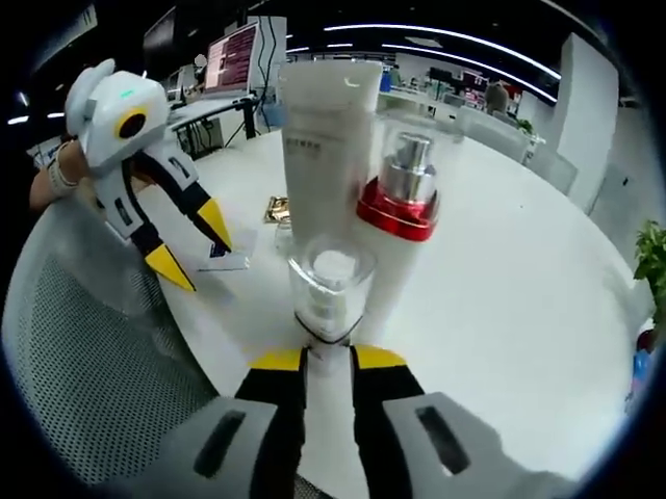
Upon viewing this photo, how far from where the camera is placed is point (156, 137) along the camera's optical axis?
0.123m

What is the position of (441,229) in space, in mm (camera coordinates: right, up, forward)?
(156, 27, 279)

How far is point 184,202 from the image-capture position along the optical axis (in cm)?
14.9

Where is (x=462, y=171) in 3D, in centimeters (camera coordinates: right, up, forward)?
(32.6, 19.2, 44.7)

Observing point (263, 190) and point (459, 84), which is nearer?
point (263, 190)

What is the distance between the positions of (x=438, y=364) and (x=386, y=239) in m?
0.138

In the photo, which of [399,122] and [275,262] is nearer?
[399,122]

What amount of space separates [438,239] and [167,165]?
31.3 cm

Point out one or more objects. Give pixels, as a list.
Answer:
- red-collared clear bottle (401,224)

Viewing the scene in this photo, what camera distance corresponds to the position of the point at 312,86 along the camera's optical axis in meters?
0.081

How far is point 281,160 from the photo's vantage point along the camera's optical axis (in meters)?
0.423

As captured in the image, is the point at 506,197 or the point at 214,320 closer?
the point at 214,320

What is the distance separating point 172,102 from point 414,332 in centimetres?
166.1

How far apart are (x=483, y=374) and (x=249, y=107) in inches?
32.46

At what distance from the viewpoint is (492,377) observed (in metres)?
0.136

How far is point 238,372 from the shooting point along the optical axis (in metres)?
0.147

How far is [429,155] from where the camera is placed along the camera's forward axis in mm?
74

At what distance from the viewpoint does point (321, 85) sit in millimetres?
79
